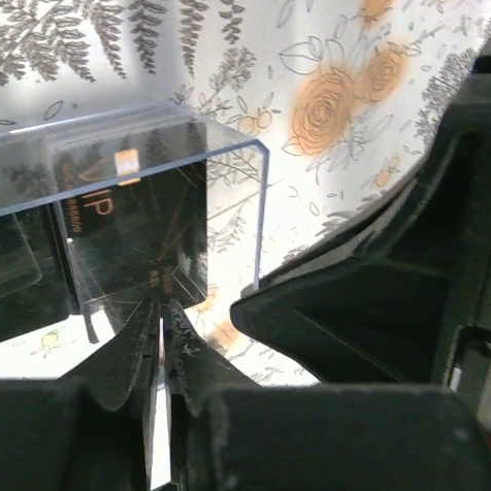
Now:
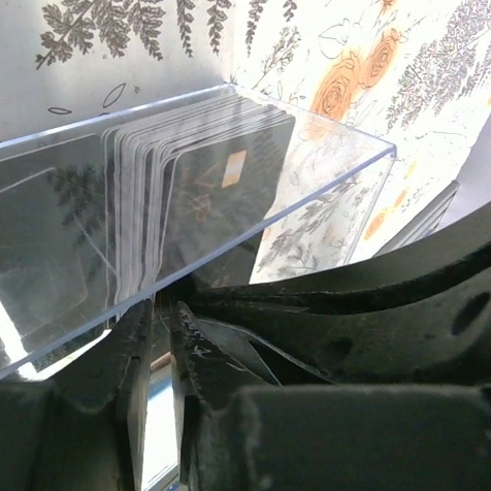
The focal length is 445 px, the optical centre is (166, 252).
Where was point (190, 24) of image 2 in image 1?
[117, 52]
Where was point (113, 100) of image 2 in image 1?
[53, 114]
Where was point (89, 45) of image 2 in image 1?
[22, 73]
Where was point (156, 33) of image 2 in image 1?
[84, 61]
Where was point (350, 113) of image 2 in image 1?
[355, 128]
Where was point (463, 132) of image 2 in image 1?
out of view
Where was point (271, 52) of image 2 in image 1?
[220, 71]
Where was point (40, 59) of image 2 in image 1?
out of view
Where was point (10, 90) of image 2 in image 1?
out of view
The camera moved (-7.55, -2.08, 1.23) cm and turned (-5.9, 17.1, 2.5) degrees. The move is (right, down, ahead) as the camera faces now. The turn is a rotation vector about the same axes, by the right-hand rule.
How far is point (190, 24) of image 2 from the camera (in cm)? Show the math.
In image 1: (117, 52)
Lens distortion: small
Without the rotation = (117, 52) rotated by (5.9, -17.1, -2.5) degrees = (-45, -22)
Shift in x = -45 - 190 = -235 px
Pixels from centre = -45 - 166 = -211 px
Depth = (focal length * move right - pixels from centre * move ahead) / shift = (445 * (-7.55) - (-211) * 1.23) / (-235) = (-3359.75 - (-259.53)) / (-235) = -3100.22 / (-235) = 13.2 cm
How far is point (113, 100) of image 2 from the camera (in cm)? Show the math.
In image 1: (53, 114)
Lens distortion: small
Without the rotation = (53, 114) rotated by (5.9, -17.1, -2.5) degrees = (-123, 47)
Shift in x = -123 - 113 = -236 px
Pixels from centre = -123 - 166 = -289 px
Depth = (focal length * move right - pixels from centre * move ahead) / shift = (445 * (-7.55) - (-289) * 1.23) / (-236) = (-3359.75 - (-355.47)) / (-236) = -3004.28 / (-236) = 12.7 cm
